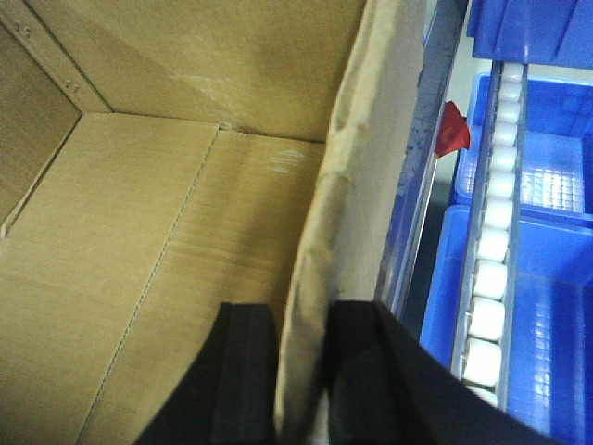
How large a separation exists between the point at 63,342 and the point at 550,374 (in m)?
0.93

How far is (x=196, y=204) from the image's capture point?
345 mm

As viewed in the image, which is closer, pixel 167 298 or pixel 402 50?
pixel 402 50

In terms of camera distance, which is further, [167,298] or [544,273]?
[544,273]

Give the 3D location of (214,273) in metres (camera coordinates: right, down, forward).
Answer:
(-0.055, 0.045, 0.311)

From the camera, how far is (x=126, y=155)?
382 mm

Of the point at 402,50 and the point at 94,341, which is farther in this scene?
the point at 94,341

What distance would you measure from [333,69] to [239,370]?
22.4cm

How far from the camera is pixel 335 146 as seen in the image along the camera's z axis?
0.10m

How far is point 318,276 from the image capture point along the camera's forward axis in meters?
0.10

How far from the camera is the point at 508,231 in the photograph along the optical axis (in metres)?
0.41

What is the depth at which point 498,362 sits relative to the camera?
0.36m

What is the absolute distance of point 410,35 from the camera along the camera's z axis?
15.8 centimetres

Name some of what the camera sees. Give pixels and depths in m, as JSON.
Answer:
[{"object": "carton", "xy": [168, 233], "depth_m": 0.336}]

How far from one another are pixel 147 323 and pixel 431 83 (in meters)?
0.37

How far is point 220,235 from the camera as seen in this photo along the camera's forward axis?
0.33 metres

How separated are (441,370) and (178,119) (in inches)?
13.63

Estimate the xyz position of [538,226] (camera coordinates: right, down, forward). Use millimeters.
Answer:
(465, 38, 885)
